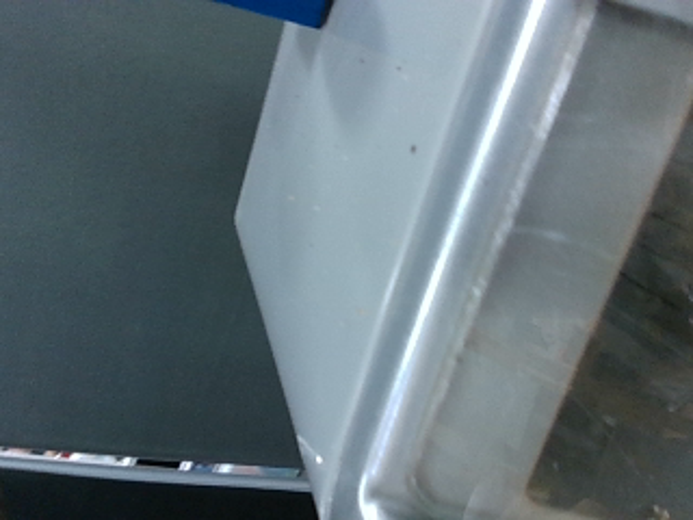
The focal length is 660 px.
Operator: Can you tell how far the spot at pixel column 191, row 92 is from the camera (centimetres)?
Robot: Approximately 44.8 centimetres
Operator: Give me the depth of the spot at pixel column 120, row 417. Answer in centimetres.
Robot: Approximately 62.8 centimetres
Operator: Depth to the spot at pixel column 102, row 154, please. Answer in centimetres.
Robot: Approximately 46.5 centimetres
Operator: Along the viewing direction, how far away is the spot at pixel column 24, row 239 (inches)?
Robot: Approximately 19.4 inches
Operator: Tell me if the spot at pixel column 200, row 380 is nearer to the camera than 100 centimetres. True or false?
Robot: True
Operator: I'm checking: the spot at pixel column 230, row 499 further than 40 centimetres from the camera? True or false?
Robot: True
